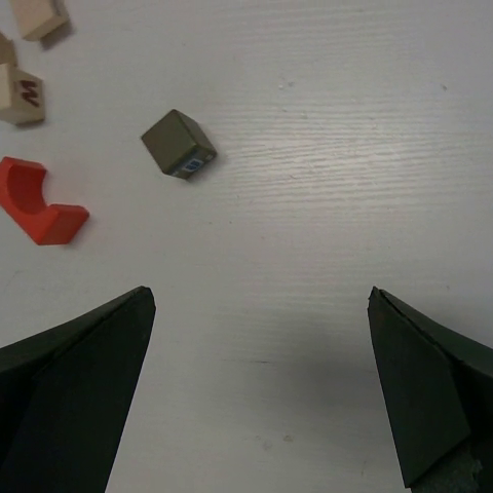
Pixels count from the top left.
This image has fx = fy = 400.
(1) Guess how far the red-orange arch block is from the lens. Use a full sentence.
Solution: The red-orange arch block lies at roughly 28.9 centimeters from the camera.
(2) Guess how far the grey-brown cube is from the lens. Use a full sentence.
Solution: The grey-brown cube lies at roughly 23.8 centimeters from the camera.
(3) Give your best guess for how wide the grey-brown cube is. Tell me briefly.
Solution: Width-wise, the grey-brown cube comes in at 3.6 centimeters.
(4) I want to know how far the grey-brown cube at (x=179, y=144) is from the red-orange arch block at (x=35, y=202). Use a full sentence.
Solution: A straight line from the grey-brown cube to the red-orange arch block would be 13.1 centimeters long.
